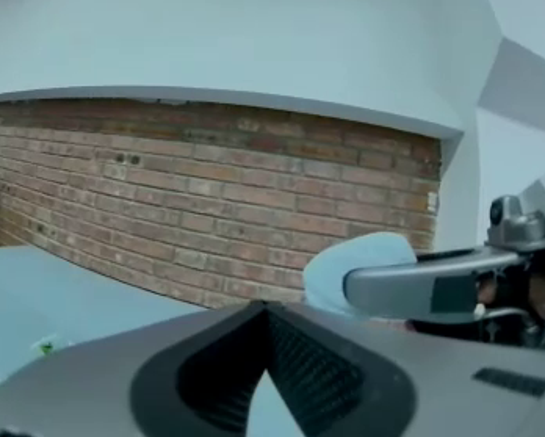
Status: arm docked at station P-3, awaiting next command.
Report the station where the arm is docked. Station P-3
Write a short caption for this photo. Gripper's view of an indoor workspace
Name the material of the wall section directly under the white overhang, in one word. Brick
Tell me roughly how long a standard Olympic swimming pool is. A standard Olympic swimming pool is 50 metres long.
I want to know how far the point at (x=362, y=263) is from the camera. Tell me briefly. The point at (x=362, y=263) sits about 15.4 cm away.
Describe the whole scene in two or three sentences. A wide-angle wrist camera looks past a dark, ridged gripper towards a brick wall set below a white upper wall. A pale surface extends on the left, with a small green and white item on it. On the right, a grey mechanical arm reaches in, with a pale blue-white object at its end.
